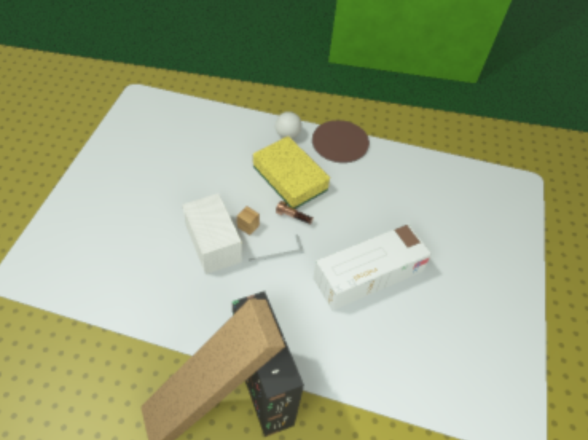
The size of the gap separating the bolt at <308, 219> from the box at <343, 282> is 6.9 cm.
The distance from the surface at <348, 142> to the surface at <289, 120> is 9.7 cm.
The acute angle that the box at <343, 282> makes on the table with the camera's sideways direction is 27°.
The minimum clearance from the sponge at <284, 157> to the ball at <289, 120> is 0.9 cm.
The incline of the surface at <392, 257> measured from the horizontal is 0°.
